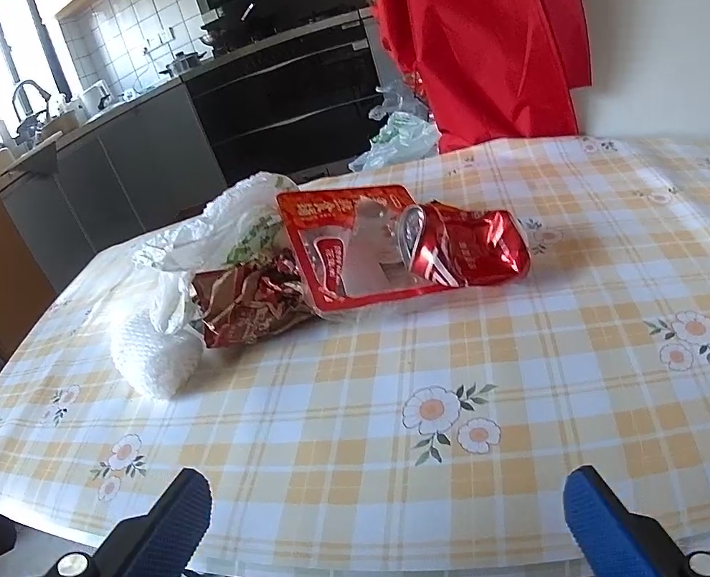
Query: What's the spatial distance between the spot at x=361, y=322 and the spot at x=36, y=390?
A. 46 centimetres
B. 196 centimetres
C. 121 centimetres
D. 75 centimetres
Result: A
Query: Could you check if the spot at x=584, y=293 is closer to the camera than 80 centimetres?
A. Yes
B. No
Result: A
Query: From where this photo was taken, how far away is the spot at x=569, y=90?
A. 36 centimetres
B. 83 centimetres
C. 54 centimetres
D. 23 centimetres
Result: C
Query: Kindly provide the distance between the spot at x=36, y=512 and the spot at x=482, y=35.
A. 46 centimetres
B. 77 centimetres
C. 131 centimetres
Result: B
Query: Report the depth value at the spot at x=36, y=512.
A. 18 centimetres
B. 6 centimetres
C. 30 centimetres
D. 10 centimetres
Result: C
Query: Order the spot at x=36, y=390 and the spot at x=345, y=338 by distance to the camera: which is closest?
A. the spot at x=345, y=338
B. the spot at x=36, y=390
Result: A
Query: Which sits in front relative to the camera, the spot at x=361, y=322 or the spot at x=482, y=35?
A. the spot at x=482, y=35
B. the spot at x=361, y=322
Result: B
